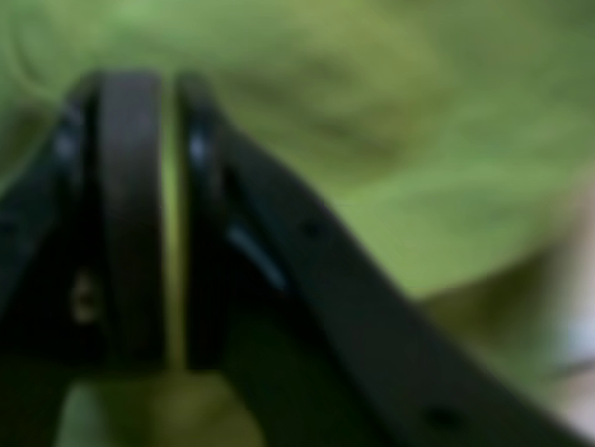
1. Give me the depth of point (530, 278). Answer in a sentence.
Looking through the camera, point (530, 278) is about 15.4 centimeters away.
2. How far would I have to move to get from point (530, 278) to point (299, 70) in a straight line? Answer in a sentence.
Between point (530, 278) and point (299, 70), the distance is 6.3 centimeters.
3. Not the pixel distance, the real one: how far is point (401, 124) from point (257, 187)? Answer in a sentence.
The distance of point (401, 124) from point (257, 187) is about 7.2 centimeters.
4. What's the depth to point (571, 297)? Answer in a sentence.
Relative to the camera, point (571, 297) sits at a depth of 16.2 centimeters.
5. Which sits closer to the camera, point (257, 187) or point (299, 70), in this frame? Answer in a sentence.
Of point (257, 187) and point (299, 70), the lower depth value goes to point (257, 187).
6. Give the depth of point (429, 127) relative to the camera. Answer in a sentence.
From where the picture was taken, point (429, 127) is about 15.6 centimeters away.
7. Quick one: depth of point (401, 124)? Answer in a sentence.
From the lens, point (401, 124) is about 15.4 centimeters away.
